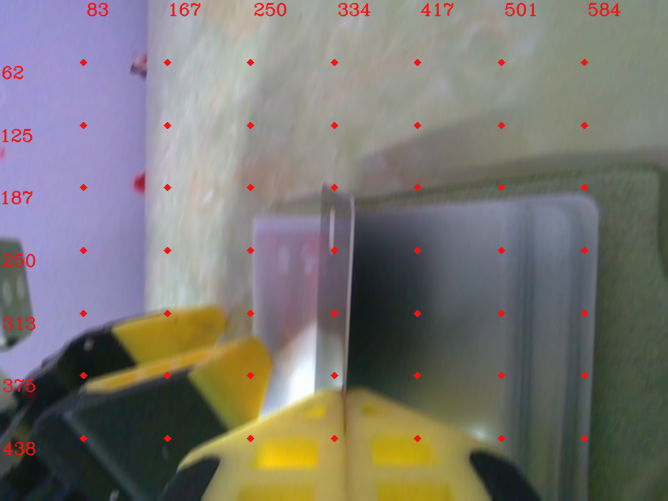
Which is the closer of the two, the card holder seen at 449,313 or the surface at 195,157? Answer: the card holder seen at 449,313
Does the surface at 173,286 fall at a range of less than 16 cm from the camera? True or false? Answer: false
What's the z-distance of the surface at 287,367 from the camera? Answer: 17.6 cm
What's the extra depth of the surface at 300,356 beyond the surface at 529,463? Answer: 8.2 cm
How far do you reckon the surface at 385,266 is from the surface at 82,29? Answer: 65.0 cm
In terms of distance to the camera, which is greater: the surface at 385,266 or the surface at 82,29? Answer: the surface at 82,29
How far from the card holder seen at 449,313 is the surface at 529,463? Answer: 3.6 cm
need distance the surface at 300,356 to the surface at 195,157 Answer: 21.3 cm
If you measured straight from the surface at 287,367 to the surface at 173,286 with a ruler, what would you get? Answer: 24.8 cm
